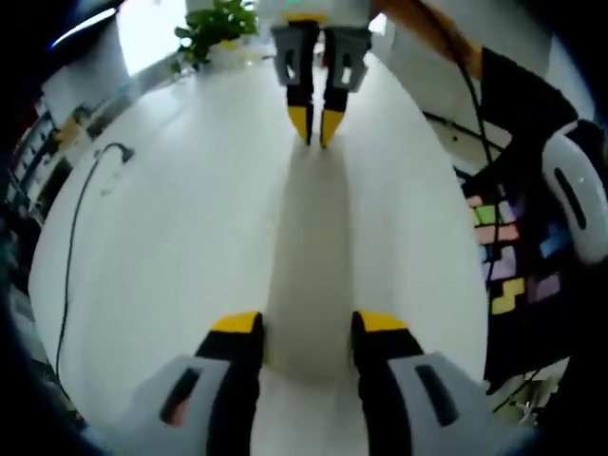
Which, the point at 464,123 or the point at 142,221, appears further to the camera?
the point at 464,123

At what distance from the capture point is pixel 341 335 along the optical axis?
12.0 cm

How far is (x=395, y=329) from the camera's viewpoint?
8.4 cm

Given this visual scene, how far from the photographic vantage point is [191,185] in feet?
0.694

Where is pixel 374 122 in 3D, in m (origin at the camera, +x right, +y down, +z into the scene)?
(0.109, -0.174, 0.290)

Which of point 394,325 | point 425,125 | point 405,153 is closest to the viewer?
point 394,325

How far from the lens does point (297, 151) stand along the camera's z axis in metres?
0.230

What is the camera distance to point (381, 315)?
101 millimetres

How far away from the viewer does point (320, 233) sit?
162mm

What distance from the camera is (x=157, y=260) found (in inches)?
6.28

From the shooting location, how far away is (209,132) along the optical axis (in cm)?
27.6

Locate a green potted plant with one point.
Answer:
[214,29]

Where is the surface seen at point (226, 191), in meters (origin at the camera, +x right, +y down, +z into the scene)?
(-0.092, -0.038, 0.205)

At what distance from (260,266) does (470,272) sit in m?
0.212

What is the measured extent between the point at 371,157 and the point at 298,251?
0.164 metres

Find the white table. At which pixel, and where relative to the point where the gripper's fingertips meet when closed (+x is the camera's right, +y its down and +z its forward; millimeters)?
[171,237], offset (-144, -37, 50)

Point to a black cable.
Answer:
(76, 218)

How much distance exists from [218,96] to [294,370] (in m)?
0.533

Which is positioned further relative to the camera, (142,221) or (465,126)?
(465,126)
